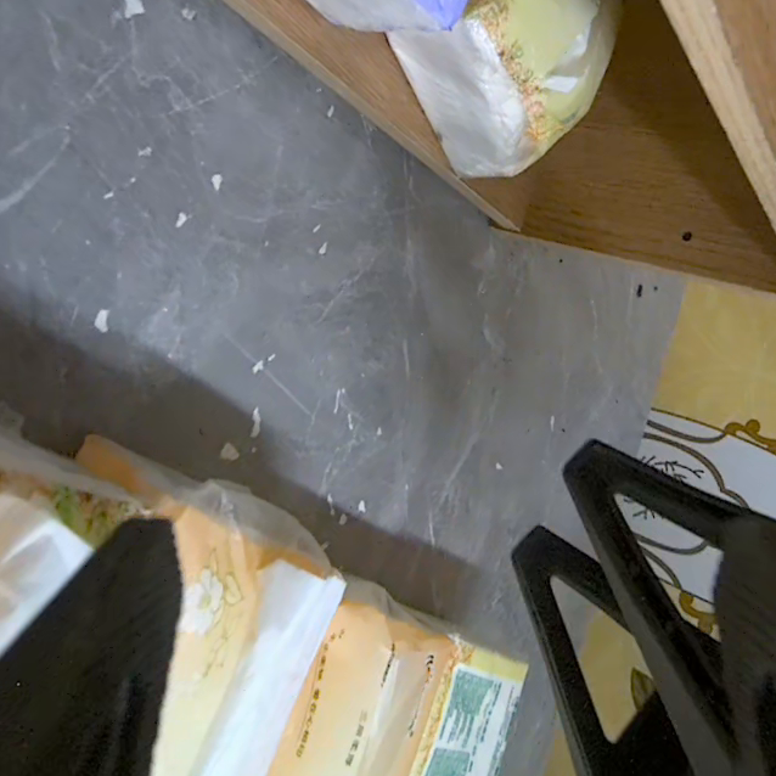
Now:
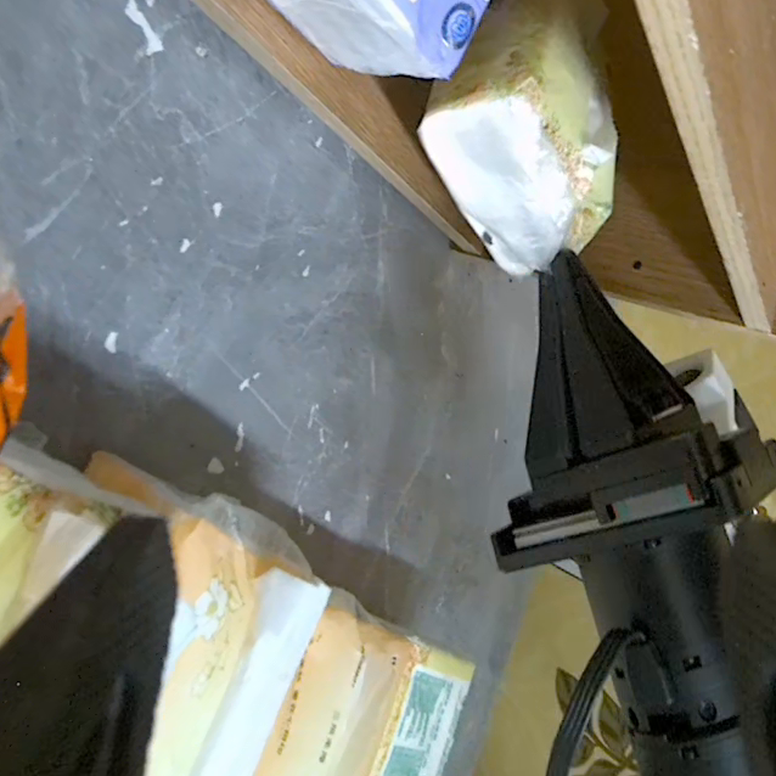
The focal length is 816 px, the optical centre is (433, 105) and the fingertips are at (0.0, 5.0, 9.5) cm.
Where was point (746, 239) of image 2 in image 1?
out of view
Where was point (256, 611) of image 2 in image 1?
[258, 604]
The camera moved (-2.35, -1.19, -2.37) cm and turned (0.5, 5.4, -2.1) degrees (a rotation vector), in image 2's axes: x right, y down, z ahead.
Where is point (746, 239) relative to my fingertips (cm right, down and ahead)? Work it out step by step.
Same point in image 1: out of view, so can't triangulate
Estimated depth ≈ 28.4 cm
Right of the camera ≈ 10.9 cm
Down from the camera ≈ 4.4 cm
From the fingertips = (right, down, depth) - fingertips = (10.9, 4.4, 28.4) - (0.0, 5.0, 9.5) = (10.9, -0.6, 18.9) cm
Between the fingers? no
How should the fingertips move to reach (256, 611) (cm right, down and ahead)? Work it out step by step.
Same point in image 1: (258, 604)
Lens distortion: small
Corrected for the turn = (258, 604) rotated by (-0.5, -5.4, 2.1) degrees = (155, 619)
Disparity in x = 155 - 256 = -101 px
Pixels from centre = 155 - 433 = -278 px
Depth = (focal length * move right - pixels from centre * move ahead) / disparity = (816 * (-2.35) - (-278) * (-2.37)) / (-101) = (-1917.6 - 658.86) / (-101) = -2576.46 / (-101) = 25.5 cm
Right of the camera ≈ -5.6 cm
Down from the camera ≈ 14.8 cm
From the fingertips = (right, down, depth) - fingertips = (-5.6, 14.8, 25.5) - (0.0, 5.0, 9.5) = (-5.6, 9.8, 16.0) cm
Between the fingers? no
